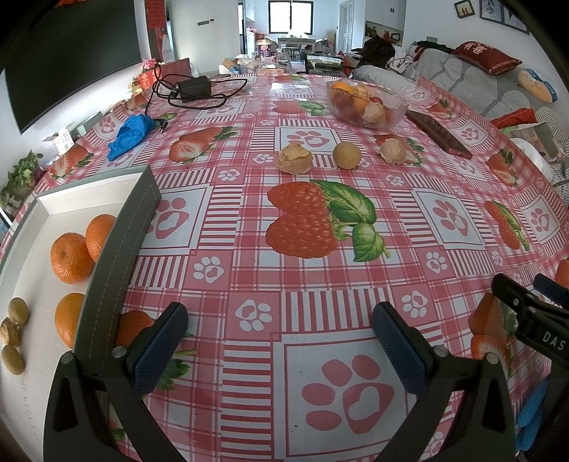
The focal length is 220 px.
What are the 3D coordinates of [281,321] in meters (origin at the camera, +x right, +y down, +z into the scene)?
(0.001, 0.041, 0.109)

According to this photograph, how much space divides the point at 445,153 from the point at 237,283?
341mm

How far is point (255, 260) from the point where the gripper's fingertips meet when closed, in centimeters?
2.8

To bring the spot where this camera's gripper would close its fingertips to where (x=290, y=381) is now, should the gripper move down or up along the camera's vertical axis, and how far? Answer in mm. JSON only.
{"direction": "down", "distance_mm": 32}

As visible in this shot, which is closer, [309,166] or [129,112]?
[309,166]

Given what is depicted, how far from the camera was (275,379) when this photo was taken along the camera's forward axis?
9.1cm

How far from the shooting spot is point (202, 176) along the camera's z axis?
0.18 metres

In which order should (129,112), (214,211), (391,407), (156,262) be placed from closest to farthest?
(391,407)
(156,262)
(214,211)
(129,112)

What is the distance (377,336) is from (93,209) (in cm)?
26.0

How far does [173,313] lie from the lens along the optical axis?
0.292 ft

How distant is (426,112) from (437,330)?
527 mm

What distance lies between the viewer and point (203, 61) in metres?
3.05

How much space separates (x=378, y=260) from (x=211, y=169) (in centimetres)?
16.2

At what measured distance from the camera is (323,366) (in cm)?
9.4

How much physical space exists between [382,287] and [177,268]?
0.13m

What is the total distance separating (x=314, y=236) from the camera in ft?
0.47

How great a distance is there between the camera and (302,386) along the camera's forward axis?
3.48 inches

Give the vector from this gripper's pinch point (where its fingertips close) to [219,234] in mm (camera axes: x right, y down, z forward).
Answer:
(-40, -41, 13)

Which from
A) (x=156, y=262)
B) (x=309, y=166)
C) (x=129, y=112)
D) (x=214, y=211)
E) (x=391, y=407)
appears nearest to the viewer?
(x=391, y=407)

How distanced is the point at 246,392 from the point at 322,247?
0.315 ft

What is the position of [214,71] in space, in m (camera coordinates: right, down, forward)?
(-1.312, -3.463, 3.282)

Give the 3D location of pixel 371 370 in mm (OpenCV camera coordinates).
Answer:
(47, 65, 91)

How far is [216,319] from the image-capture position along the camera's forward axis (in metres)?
0.11

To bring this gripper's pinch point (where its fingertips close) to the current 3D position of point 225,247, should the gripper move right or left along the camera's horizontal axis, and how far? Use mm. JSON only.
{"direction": "left", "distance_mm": 34}

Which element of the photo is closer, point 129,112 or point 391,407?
point 391,407

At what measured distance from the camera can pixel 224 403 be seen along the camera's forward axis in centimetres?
8.2

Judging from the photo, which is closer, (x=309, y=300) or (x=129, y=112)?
(x=309, y=300)
